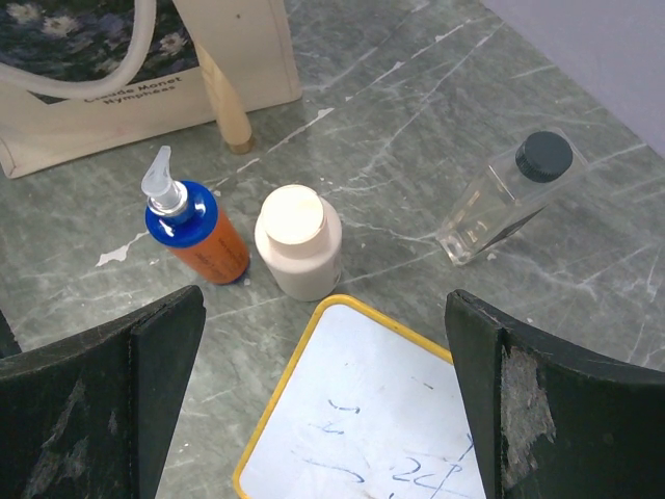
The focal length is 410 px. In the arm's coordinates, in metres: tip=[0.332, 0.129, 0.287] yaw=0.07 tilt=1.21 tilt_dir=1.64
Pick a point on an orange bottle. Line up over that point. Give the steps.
Orange bottle: at (198, 244)
Where the gripper would land: (336, 338)
Gap right in the picture ~ -0.107 m
Gap up in the picture ~ 0.072 m
Picture right, in the arm's axes = (cos(yaw), sin(yaw)) = (cos(0.07), sin(0.07)) = (0.998, 0.070)
Picture up, in the arm's axes = (-sin(yaw), cos(yaw)) = (-0.070, 0.998)
Move = gap right * picture right + gap up * picture up = -0.107 * (0.998, 0.070) + 0.072 * (-0.070, 0.998) = (-0.112, 0.064) m
Goal = tip + move = (0.332, 0.129) + (-0.112, 0.064) = (0.220, 0.193) m
Distance to move = sqrt((-0.112)**2 + 0.064**2) = 0.129 m
Lined up before moving (within 0.02 m)? 0.129 >= 0.02, so no
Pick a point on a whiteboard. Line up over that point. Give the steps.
Whiteboard: at (364, 417)
Where the gripper would land: (336, 338)
Gap right in the picture ~ 0.021 m
Gap up in the picture ~ -0.055 m
Picture right, in the arm's axes = (cos(yaw), sin(yaw)) = (cos(0.07), sin(0.07)) = (0.998, 0.070)
Picture up, in the arm's axes = (-sin(yaw), cos(yaw)) = (-0.070, 0.998)
Move = gap right * picture right + gap up * picture up = 0.021 * (0.998, 0.070) + (-0.055) * (-0.070, 0.998) = (0.025, -0.053) m
Goal = tip + move = (0.332, 0.129) + (0.025, -0.053) = (0.357, 0.076) m
Distance to move = sqrt(0.025**2 + (-0.053)**2) = 0.059 m
Lined up before moving (within 0.02 m)? 0.059 >= 0.02, so no
